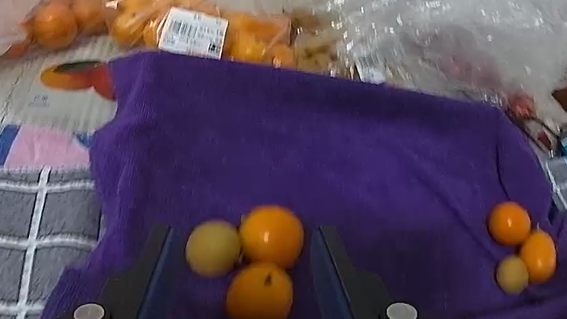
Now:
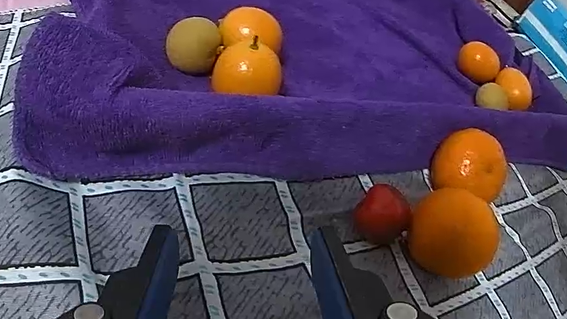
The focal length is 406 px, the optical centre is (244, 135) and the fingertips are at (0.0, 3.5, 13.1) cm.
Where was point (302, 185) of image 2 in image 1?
out of view
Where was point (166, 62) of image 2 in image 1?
[186, 268]
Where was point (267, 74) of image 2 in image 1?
[277, 307]
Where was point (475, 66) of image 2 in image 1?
[504, 231]
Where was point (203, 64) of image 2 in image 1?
[221, 271]
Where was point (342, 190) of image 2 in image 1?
out of view
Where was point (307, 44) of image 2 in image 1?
[334, 217]
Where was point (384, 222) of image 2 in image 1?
out of view
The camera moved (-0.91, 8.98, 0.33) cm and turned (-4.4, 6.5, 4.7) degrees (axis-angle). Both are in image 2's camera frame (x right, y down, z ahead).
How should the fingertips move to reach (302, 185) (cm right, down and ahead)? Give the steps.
In image 1: out of view, so can't triangulate
Depth by eye ~ 17.3 cm
Right of the camera = (x - centre x) * depth / focal length = (302 - 244) * 17.3 / 406 = 2.5 cm
Down from the camera = (y - centre y) * depth / focal length = (185 - 135) * 17.3 / 406 = 2.1 cm
From the fingertips = (right, down, depth) - fingertips = (2.5, 2.1, 17.3) - (0.0, 3.5, 13.1) = (2.5, -1.4, 4.2) cm
Is that point where the fingertips would close? no
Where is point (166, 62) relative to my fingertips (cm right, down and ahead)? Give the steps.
In image 1: (186, 268)
Lens distortion: small
Corrected for the turn = (186, 268) rotated by (4.4, -6.5, -4.7) degrees = (150, 243)
Parallax in y = 243 - 62 = 181 px
Pixels from centre = 243 - 135 = 108 px
Depth = (focal length * move down - pixels from centre * move ahead) / parallax = (406 * 8.98 - 108 * 0.33) / 181 = (3645.88 - 35.64) / 181 = 3610.24 / 181 = 19.9 cm
Right of the camera = (x - centre x) * depth / focal length = (166 - 244) * 19.9 / 406 = -3.8 cm
Down from the camera = (y - centre y) * depth / focal length = (62 - 135) * 19.9 / 406 = -3.6 cm
From the fingertips = (right, down, depth) - fingertips = (-3.8, -3.6, 19.9) - (0.0, 3.5, 13.1) = (-3.8, -7.1, 6.8) cm
Is that point where the fingertips would close? no
